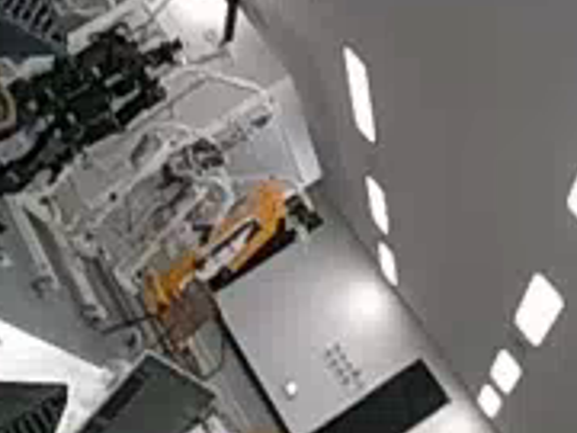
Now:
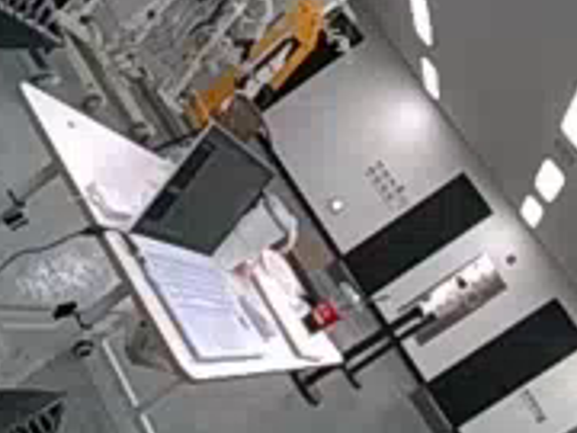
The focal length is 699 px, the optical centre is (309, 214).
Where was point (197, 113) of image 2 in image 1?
[153, 294]
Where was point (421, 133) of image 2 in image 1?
[379, 316]
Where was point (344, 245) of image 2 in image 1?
[298, 431]
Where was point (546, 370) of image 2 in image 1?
out of view
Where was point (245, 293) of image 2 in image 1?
out of view
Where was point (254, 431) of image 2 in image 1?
out of view
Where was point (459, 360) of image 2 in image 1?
out of view
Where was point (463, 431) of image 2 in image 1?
out of view
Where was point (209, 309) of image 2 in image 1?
out of view
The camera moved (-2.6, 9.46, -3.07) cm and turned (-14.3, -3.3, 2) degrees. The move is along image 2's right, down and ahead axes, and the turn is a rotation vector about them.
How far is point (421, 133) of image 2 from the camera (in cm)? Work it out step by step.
Same point in image 1: (379, 316)
Lens distortion: small
Without the rotation = (379, 316) rotated by (14.3, 3.3, -2) degrees = (420, 137)
Shift in y = 137 - 133 = 4 px, too small to triangulate
Depth by eye ~ 877.8 cm
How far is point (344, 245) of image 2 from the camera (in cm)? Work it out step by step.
Same point in image 1: (298, 431)
Lens distortion: small
Without the rotation = (298, 431) rotated by (14.3, 3.3, -2) degrees = (342, 250)
Shift in y = 250 - 245 = 5 px, too small to triangulate
Depth by eye ~ 882.3 cm
